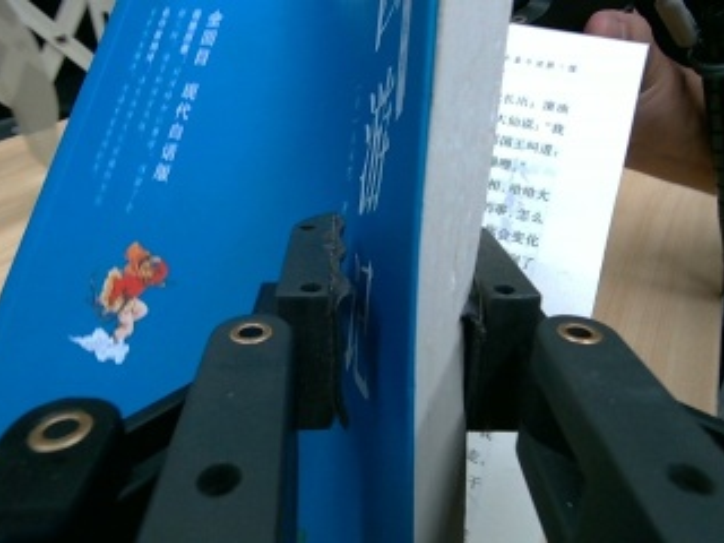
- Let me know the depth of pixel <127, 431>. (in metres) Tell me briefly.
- Pixel <127, 431> appears at a camera distance of 0.065 m.
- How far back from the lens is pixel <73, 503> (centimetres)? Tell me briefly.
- From the lens, pixel <73, 503> is about 4.9 cm away.
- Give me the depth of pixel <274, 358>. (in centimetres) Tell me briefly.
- Pixel <274, 358> sits 7.1 cm from the camera.
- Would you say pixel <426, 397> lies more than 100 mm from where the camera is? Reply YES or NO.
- NO
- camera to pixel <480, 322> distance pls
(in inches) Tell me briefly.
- In this image, the depth of pixel <480, 322> is roughly 3.2 in.
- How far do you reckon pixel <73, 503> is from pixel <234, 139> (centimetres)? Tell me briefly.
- The Euclidean distance from pixel <73, 503> to pixel <234, 139> measures 13.7 cm.
